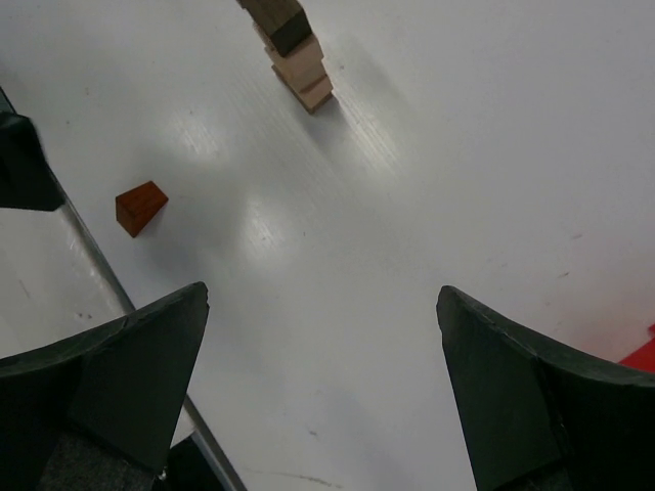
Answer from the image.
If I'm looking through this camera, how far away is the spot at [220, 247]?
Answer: 410 millimetres
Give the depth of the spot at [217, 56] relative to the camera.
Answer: 415 millimetres
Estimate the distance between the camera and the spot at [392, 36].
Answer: 388 millimetres
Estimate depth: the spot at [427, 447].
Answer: 375 millimetres
